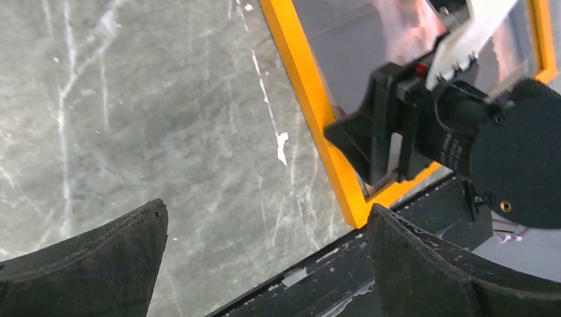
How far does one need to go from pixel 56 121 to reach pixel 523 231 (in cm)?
67.8

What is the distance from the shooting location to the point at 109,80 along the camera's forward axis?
27.0 centimetres

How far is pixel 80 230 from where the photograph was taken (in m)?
0.266

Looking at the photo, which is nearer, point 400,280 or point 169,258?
point 400,280

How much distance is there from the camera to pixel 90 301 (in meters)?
0.088

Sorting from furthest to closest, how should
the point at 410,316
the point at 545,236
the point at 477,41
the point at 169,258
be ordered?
the point at 545,236
the point at 169,258
the point at 477,41
the point at 410,316

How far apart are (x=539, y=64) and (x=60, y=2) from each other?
67.6cm

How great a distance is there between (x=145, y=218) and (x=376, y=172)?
206mm

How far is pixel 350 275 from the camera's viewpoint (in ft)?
1.322

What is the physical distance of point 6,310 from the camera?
2.42 inches

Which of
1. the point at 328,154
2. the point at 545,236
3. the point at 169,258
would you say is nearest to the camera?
the point at 169,258

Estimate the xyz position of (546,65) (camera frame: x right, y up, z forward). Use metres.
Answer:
(0.444, 0.155, 0.582)

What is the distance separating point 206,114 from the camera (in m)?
0.309

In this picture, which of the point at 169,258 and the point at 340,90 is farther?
the point at 340,90

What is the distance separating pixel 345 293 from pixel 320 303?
35 mm

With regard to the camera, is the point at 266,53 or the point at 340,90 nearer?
the point at 266,53

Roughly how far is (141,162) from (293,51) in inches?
6.54

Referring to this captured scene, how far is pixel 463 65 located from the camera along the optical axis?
24.4cm

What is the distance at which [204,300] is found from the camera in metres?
0.319

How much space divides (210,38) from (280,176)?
0.143m

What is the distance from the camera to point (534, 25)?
1.850 feet

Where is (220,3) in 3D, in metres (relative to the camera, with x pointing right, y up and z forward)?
(-0.052, 0.136, 0.310)

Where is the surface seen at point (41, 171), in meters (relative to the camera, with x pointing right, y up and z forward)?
(-0.173, -0.010, 0.252)
